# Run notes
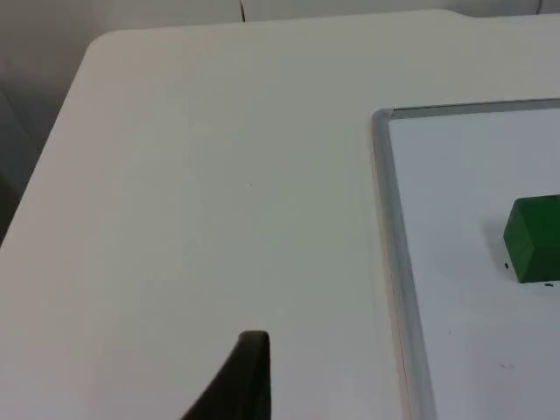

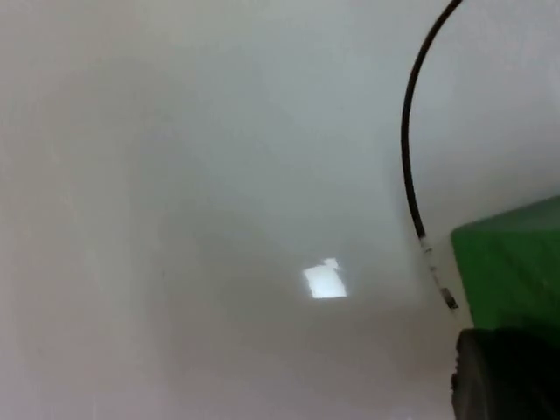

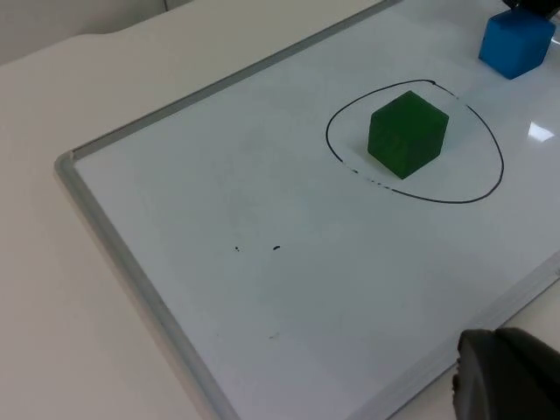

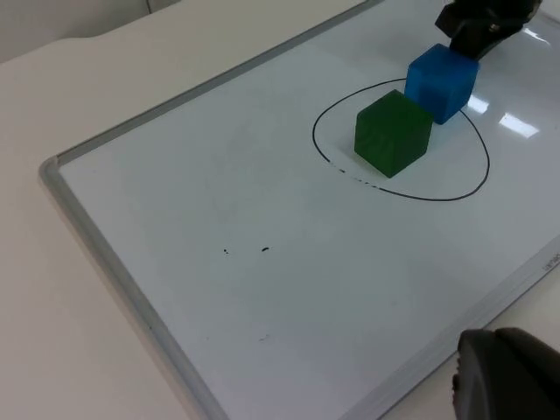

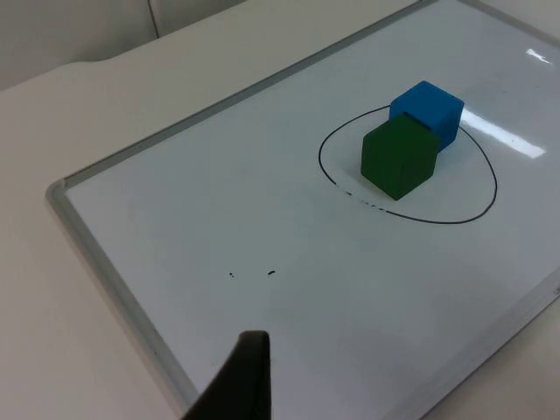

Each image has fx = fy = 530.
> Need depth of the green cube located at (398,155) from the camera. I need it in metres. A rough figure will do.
0.47m
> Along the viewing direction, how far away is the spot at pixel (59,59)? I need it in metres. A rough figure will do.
0.70m
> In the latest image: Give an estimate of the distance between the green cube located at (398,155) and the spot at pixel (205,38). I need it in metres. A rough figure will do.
0.37m
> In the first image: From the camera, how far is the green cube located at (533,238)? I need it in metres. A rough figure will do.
0.40m
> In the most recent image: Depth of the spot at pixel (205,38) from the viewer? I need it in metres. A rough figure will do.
0.72m
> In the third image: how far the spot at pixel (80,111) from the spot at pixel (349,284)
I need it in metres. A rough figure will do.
0.37m
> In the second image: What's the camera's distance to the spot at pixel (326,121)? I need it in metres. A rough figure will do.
0.14m
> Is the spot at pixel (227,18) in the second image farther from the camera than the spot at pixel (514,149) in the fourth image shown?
No
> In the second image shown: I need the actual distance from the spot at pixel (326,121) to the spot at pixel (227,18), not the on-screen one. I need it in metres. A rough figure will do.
0.04m
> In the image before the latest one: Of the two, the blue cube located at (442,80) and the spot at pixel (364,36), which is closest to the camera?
The blue cube located at (442,80)
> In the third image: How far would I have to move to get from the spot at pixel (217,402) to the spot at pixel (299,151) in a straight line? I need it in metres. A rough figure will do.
0.26m
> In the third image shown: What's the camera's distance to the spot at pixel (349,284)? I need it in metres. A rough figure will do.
0.44m
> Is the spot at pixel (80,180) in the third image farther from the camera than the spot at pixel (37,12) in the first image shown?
No
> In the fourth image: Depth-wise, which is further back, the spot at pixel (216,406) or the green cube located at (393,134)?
The green cube located at (393,134)
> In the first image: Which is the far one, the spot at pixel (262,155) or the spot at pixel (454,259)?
The spot at pixel (262,155)
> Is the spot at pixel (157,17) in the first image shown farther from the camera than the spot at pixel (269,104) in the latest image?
Yes
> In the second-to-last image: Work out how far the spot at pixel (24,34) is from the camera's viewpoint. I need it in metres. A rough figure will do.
0.67m
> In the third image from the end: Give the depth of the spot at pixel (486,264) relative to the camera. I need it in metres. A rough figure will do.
0.44m
